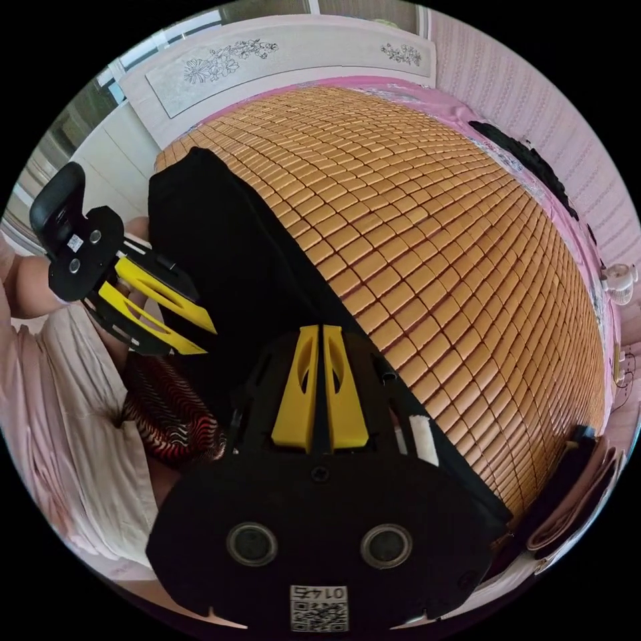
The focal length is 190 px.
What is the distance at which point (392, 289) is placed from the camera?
0.190 meters

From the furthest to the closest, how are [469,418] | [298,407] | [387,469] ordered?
1. [469,418]
2. [298,407]
3. [387,469]

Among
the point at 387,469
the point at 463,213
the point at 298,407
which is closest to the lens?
the point at 387,469

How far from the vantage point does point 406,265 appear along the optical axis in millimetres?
194

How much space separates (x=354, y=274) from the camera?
196 millimetres

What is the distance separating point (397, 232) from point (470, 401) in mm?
218

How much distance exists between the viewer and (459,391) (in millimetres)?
163

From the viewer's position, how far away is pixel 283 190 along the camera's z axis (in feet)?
0.767

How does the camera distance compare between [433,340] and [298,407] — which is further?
[433,340]

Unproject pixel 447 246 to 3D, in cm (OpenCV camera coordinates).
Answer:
(16.5, -10.6, 20.0)

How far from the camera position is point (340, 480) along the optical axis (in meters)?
0.042

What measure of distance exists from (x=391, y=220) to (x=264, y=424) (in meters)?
0.253

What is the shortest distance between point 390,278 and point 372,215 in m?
0.092

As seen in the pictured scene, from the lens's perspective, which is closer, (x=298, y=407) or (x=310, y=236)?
(x=298, y=407)

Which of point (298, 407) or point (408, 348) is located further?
point (408, 348)

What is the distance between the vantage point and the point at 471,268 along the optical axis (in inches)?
7.59

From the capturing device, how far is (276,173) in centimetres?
24.5

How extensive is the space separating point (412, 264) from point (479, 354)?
0.131m

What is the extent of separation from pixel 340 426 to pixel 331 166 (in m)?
0.348

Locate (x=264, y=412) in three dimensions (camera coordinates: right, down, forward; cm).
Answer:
(-2.2, 3.3, 6.6)

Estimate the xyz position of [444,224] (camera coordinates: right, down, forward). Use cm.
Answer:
(17.5, -14.7, 20.8)

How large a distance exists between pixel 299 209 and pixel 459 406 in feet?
1.009

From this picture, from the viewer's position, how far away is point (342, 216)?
0.699 feet
